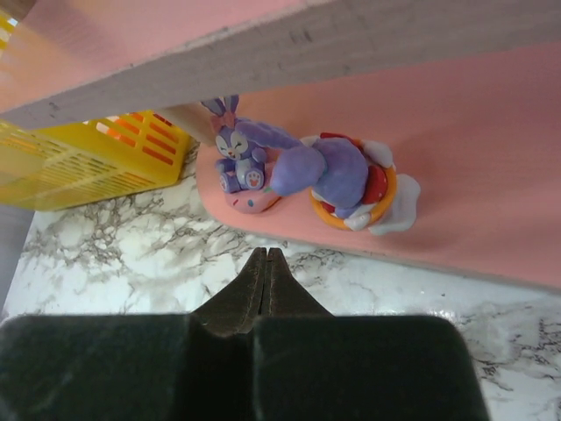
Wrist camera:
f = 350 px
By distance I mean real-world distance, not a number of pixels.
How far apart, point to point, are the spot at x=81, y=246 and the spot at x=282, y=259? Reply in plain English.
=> About 47.2 cm apart.
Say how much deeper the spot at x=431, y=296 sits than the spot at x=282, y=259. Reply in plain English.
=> Around 7.2 cm deeper.
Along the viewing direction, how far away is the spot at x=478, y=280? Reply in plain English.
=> It's 19.2 cm away.
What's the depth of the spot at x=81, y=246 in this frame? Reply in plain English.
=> Somewhere near 49.9 cm.
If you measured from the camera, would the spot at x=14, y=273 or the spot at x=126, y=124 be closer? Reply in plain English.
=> The spot at x=126, y=124, it seems.
